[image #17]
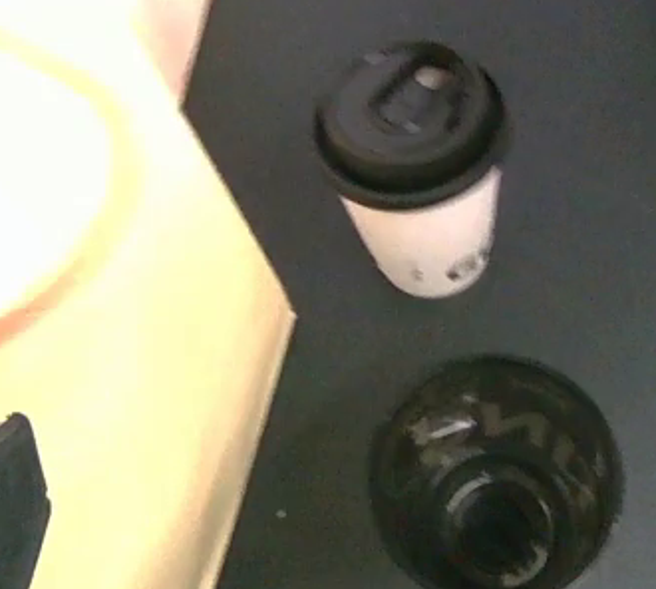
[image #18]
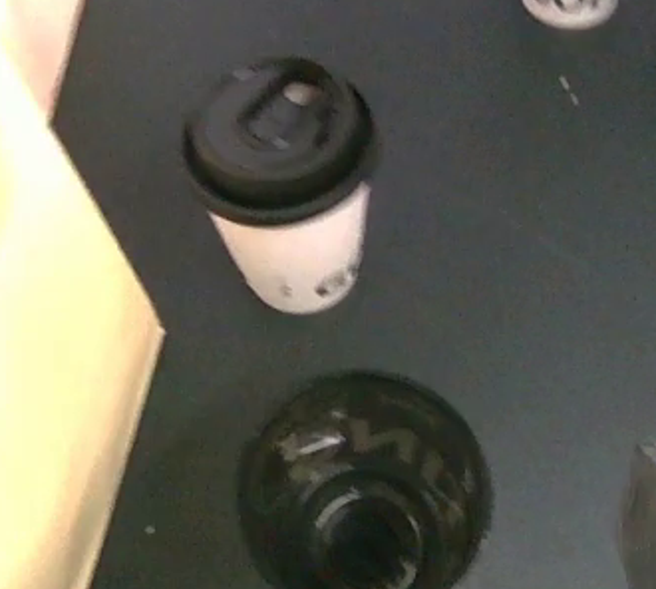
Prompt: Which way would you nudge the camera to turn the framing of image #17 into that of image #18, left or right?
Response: right

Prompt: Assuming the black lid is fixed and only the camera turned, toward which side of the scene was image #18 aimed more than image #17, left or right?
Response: right

